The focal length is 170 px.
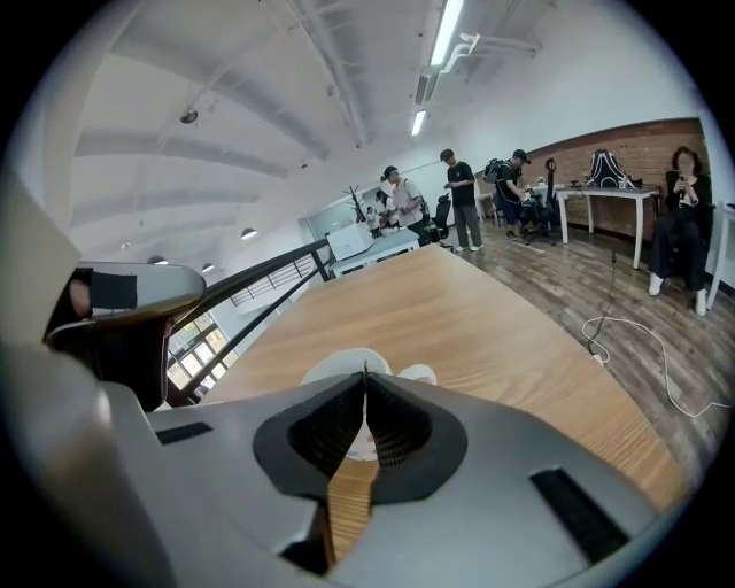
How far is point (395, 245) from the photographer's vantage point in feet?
4.644

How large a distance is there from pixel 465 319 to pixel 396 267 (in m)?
0.516

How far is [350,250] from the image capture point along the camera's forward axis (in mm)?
1499

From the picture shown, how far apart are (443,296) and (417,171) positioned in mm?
5588

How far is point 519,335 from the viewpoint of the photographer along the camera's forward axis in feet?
0.712

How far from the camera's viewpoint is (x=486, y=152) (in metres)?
3.025

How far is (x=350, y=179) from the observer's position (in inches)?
191.72

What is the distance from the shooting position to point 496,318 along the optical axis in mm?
273

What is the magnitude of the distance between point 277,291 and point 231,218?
325.7cm

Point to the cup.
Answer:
(333, 368)

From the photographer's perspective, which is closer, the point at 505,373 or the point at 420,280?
the point at 505,373

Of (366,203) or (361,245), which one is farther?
(366,203)

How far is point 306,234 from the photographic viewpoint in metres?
5.811

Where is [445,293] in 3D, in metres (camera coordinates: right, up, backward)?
(0.199, -0.009, -0.429)

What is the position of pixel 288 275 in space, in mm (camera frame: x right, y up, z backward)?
(-2953, 559, -6062)

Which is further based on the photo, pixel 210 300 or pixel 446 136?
pixel 446 136

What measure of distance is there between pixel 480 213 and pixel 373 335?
18.778ft

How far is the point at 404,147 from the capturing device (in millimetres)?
4240
